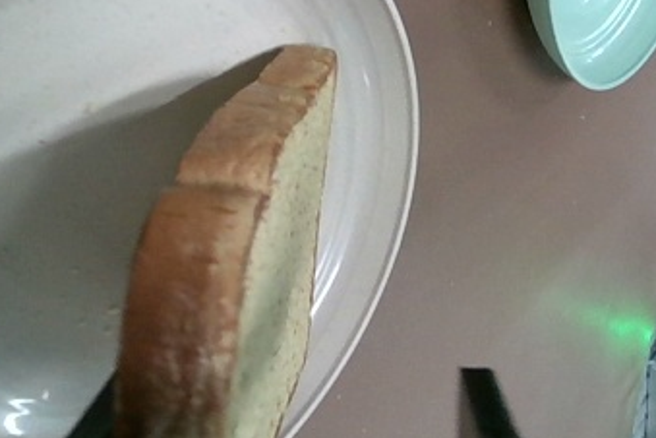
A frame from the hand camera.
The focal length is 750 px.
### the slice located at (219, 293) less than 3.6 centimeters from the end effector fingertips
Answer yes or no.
No

